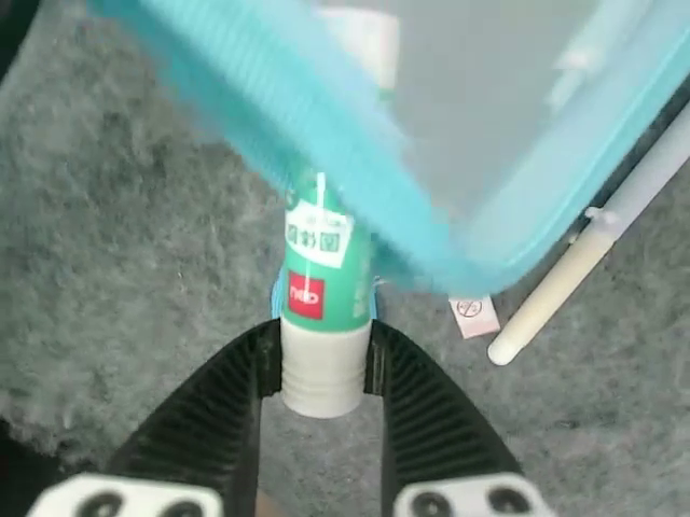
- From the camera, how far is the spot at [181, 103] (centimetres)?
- 17.8 cm.
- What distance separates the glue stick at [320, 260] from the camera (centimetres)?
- 11.0 cm.
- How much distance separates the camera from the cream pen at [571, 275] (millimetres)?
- 198 mm.
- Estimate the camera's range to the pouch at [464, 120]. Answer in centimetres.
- 18.1 cm.
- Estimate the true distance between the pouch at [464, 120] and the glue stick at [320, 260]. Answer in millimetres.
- 100 mm.
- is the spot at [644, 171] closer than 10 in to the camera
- Yep.
